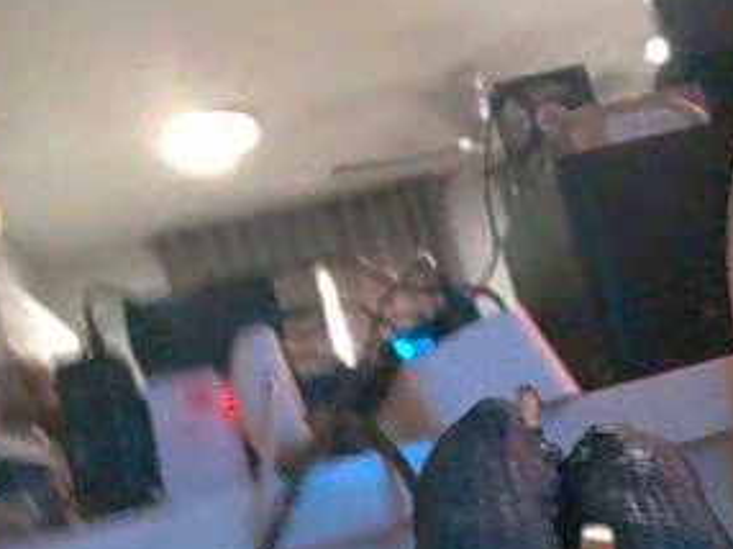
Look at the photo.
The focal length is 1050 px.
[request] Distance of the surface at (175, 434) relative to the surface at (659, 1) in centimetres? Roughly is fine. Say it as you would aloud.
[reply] forty-seven centimetres
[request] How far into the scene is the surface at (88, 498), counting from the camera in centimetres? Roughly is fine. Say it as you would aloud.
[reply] fifty-one centimetres
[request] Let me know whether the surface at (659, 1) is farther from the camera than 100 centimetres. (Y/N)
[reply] N
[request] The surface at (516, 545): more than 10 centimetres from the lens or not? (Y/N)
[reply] N
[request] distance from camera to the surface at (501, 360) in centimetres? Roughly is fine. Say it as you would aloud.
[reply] forty-five centimetres
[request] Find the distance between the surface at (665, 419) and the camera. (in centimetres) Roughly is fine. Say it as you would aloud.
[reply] forty-seven centimetres
